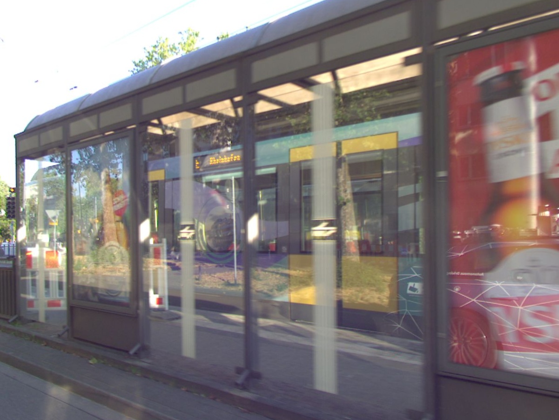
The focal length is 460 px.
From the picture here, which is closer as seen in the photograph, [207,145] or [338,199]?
[338,199]

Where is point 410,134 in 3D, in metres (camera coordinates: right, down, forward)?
(1.48, -0.85, 5.66)

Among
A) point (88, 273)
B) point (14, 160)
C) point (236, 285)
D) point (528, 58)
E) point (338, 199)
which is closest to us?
point (528, 58)

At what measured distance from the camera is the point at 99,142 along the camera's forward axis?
4.88 meters

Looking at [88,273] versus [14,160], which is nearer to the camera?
[88,273]

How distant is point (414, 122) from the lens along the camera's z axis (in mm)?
5656

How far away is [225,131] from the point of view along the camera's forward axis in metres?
5.89

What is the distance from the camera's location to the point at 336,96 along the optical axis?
313 centimetres

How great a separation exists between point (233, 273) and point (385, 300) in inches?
94.5

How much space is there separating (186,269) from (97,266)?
143cm

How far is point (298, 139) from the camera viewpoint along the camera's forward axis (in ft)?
21.5

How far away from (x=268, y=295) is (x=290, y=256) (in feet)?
2.22

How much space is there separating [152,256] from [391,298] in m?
2.90

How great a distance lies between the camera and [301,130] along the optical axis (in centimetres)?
528

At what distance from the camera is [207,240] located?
741 centimetres

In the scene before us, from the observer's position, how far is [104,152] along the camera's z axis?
479 cm

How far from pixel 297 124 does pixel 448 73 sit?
2609 mm

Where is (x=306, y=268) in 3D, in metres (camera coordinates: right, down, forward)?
(0.35, 0.78, 6.39)

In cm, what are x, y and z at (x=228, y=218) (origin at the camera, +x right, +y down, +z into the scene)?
(-81, 13, 722)

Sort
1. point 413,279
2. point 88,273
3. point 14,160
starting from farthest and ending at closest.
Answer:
point 14,160 → point 413,279 → point 88,273

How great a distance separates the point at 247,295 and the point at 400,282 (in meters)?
2.32

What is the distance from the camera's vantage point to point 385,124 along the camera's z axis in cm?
584
